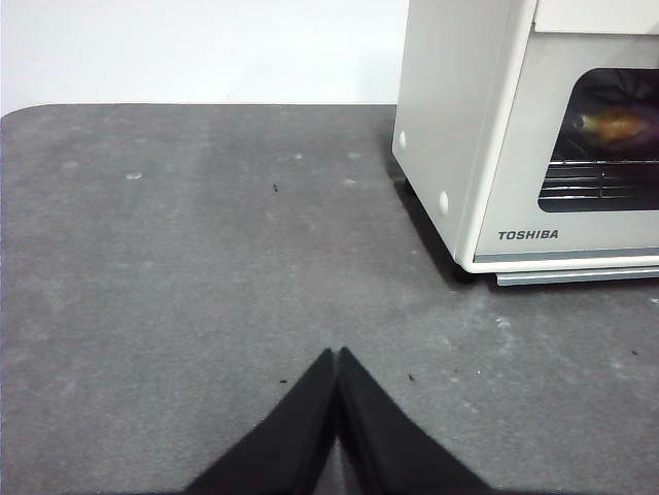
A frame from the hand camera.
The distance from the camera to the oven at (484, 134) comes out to 0.270 meters.
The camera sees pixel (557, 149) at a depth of 0.276 meters.
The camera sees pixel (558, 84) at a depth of 0.249 meters.
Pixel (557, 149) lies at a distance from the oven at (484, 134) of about 0.045 meters.
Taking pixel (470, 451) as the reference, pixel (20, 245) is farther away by 0.136 meters.
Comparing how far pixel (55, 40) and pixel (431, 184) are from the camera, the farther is pixel (55, 40).
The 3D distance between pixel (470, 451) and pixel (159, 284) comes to 0.233 meters.
